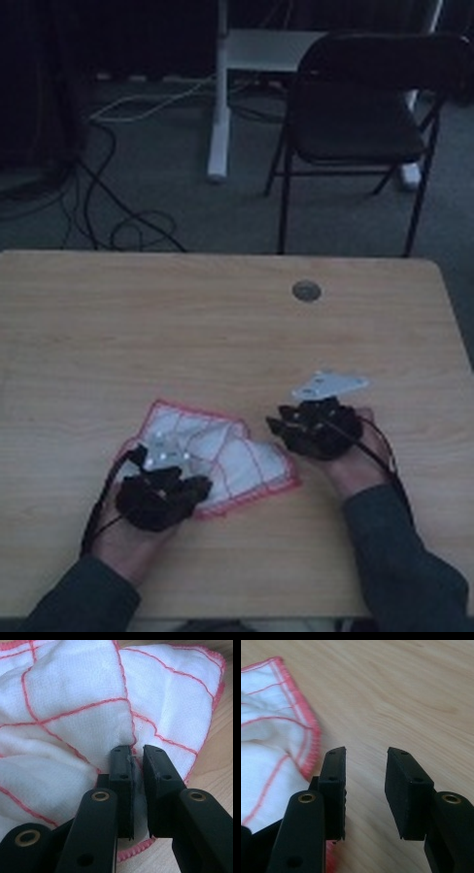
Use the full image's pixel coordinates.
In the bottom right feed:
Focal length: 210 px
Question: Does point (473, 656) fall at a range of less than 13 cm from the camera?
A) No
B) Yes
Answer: A

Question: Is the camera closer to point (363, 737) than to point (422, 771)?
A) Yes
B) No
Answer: B

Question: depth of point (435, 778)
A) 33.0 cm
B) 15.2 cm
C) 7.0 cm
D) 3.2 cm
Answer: B

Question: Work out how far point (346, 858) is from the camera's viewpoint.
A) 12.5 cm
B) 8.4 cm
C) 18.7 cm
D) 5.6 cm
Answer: A

